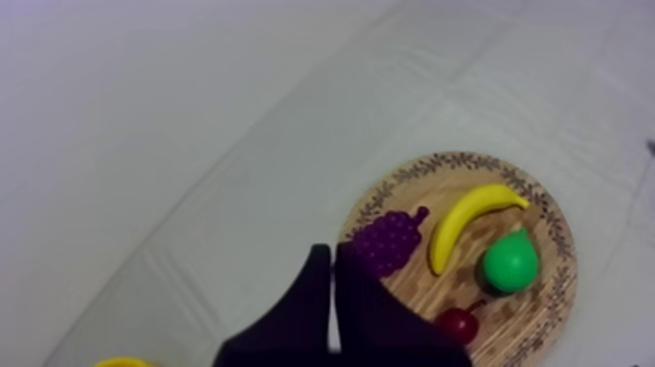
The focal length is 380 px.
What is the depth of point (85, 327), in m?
0.539
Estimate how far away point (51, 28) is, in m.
0.313
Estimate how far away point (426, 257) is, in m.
0.483
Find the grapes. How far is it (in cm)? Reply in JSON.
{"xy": [387, 240], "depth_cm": 45.0}
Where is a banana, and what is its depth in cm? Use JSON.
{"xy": [457, 217], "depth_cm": 45.6}
